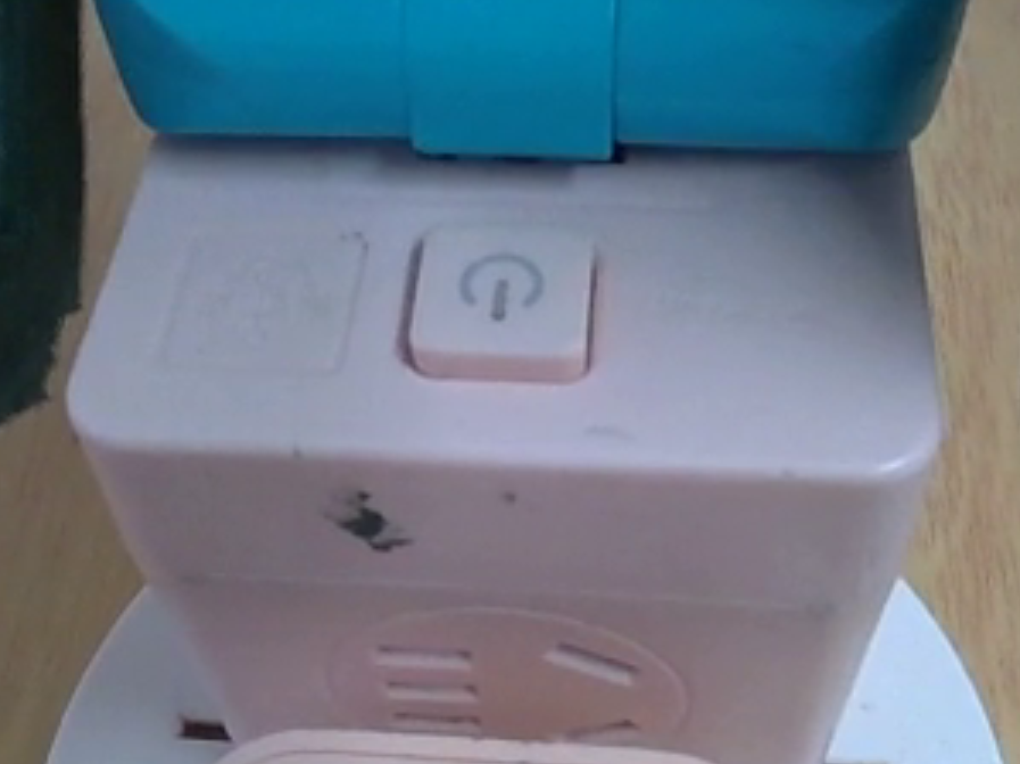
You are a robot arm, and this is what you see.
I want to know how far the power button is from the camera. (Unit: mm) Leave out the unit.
90
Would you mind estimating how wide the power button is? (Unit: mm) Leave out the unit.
12
